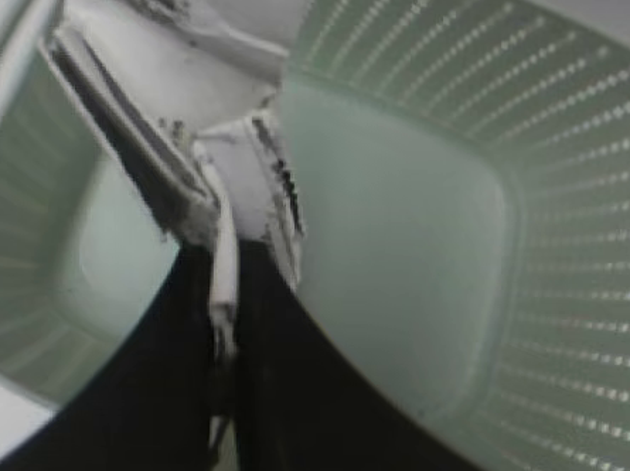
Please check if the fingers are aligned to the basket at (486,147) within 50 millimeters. no
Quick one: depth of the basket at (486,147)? 250 millimeters
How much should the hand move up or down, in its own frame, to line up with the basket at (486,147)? 27 millimeters down
